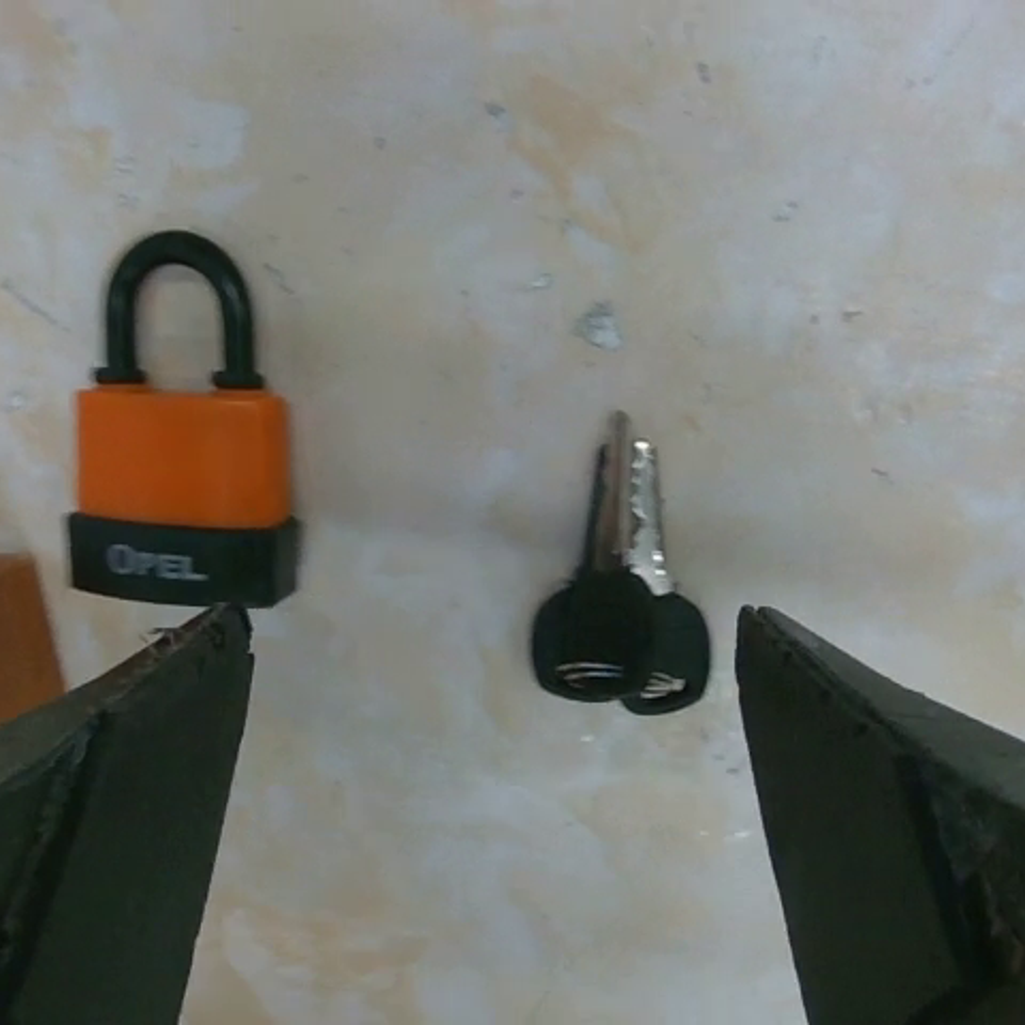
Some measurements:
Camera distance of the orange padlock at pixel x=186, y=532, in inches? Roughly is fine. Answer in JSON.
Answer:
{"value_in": 7}
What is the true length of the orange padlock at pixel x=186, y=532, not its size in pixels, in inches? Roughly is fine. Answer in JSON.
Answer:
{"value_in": 3}
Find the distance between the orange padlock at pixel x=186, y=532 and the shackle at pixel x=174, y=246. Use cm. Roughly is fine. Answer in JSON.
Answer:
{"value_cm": 6}
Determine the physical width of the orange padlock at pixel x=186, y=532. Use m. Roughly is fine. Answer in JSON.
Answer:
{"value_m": 0.04}
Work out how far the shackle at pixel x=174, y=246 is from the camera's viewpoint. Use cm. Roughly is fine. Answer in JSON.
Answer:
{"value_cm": 18}
